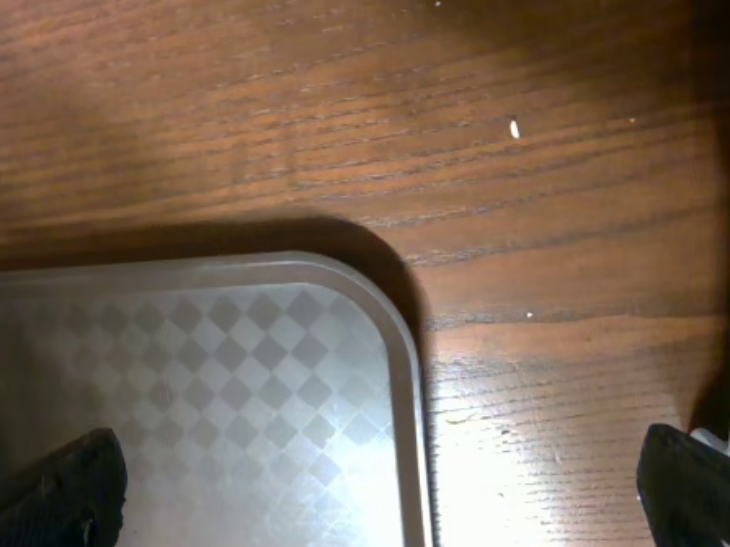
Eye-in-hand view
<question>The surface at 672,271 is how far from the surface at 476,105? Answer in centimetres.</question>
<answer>Roughly 9.4 centimetres</answer>
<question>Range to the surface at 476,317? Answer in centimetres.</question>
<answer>Roughly 20.7 centimetres</answer>
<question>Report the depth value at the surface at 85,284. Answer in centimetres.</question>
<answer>Roughly 23.2 centimetres</answer>
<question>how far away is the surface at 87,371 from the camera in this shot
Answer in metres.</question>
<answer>Roughly 0.240 metres</answer>
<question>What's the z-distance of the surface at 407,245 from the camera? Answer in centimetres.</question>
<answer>Roughly 20.7 centimetres</answer>
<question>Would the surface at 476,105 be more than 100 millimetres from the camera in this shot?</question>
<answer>Yes</answer>
